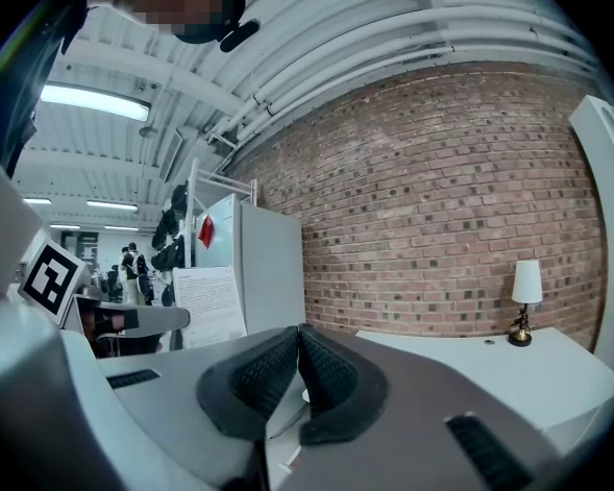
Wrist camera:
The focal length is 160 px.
Input: Guess how far pixel (424, 170) is from the lens.
[A] 10 inches
[B] 29 inches
[C] 17 inches
Output: [B] 29 inches
Input: Give me the range from the camera to pixel (262, 263).
[A] 14 inches
[B] 67 inches
[C] 147 inches
[D] 31 inches
Output: [D] 31 inches
Input: Please estimate how far pixel (394, 207) lies from pixel (262, 263).
[A] 15 inches
[B] 31 inches
Output: [B] 31 inches
Input: If I'm looking through this camera, how far away is pixel (242, 255)?
[A] 14 inches
[B] 7 inches
[C] 27 inches
Output: [C] 27 inches
Input: Tell me the distance from the viewpoint to pixel (294, 186).
[A] 16 inches
[B] 86 inches
[C] 49 inches
[D] 28 inches
Output: [C] 49 inches
Input: Which is further into the scene, pixel (394, 207) or pixel (296, 149)?
[A] pixel (296, 149)
[B] pixel (394, 207)
Output: [A] pixel (296, 149)
Input: Checking: how far is pixel (283, 205) from my camera right now?
[A] 51 inches
[B] 93 inches
Output: [A] 51 inches
